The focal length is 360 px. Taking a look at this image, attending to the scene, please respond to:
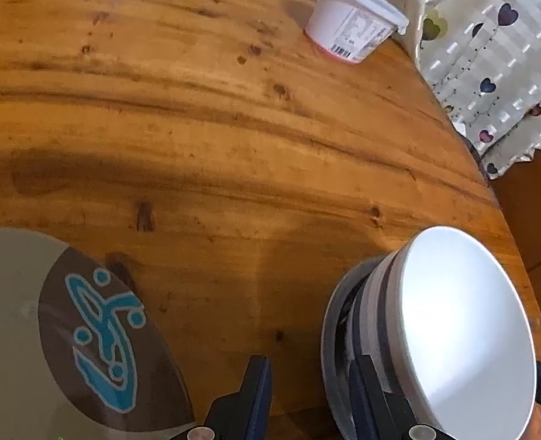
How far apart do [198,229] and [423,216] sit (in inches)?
8.18

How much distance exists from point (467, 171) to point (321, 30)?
0.844 feet

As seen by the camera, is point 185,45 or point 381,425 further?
point 185,45

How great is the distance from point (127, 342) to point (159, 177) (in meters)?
0.110

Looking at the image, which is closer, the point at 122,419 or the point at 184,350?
the point at 122,419

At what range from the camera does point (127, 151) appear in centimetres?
20.2

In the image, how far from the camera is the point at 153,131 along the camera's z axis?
0.220 m

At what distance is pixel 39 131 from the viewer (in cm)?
18.2

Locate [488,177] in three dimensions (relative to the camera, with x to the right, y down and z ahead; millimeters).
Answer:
(668, -155, 970)

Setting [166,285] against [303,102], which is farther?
[303,102]

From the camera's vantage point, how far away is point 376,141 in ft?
1.104

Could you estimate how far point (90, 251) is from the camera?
16.1cm

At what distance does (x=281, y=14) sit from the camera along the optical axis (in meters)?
0.428

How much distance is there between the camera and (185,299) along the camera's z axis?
6.67 inches

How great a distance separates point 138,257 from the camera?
0.560ft

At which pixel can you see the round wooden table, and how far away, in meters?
(204, 129), 0.241 meters

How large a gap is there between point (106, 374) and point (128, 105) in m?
0.177

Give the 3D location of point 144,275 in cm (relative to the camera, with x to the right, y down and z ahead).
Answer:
(-6.2, 2.6, 16.7)
